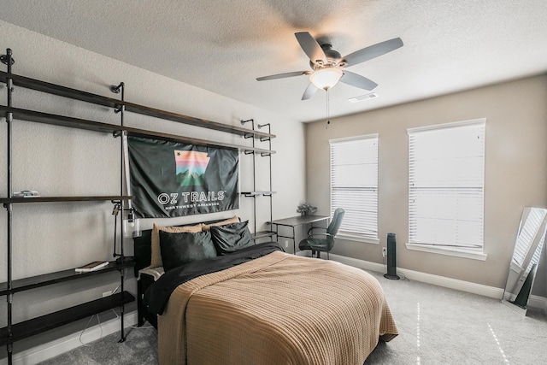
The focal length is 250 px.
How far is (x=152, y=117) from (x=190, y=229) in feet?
4.50

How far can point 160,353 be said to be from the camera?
2055 millimetres

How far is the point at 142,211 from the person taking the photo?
2783mm

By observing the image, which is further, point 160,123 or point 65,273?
point 160,123

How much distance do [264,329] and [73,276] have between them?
1.71 meters

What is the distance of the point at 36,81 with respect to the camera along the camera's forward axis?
6.58 feet

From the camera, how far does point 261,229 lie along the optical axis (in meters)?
4.28

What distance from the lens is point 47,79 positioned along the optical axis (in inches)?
88.4

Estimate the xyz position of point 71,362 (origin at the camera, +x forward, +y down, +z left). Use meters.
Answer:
(2.13, 1.51, 1.70)

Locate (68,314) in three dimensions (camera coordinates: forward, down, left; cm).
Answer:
(215, 111, 173)

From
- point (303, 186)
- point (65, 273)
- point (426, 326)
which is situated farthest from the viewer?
point (303, 186)

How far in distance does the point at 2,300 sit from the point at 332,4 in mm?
3350

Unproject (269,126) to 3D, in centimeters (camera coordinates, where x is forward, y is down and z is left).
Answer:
(432, -94, 7)

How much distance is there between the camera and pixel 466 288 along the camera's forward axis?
349 cm

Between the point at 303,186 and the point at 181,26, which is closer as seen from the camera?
the point at 181,26

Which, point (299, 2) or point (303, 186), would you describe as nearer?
point (299, 2)

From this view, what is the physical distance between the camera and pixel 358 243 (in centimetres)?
455

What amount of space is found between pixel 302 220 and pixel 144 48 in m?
3.27

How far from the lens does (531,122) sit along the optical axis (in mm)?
3082

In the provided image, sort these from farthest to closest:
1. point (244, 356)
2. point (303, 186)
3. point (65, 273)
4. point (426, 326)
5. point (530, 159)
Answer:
point (303, 186) > point (530, 159) > point (426, 326) > point (65, 273) > point (244, 356)

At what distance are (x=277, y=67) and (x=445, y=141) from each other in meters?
2.71

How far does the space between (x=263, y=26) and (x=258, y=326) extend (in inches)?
86.6

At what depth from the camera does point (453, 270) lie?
11.9 feet
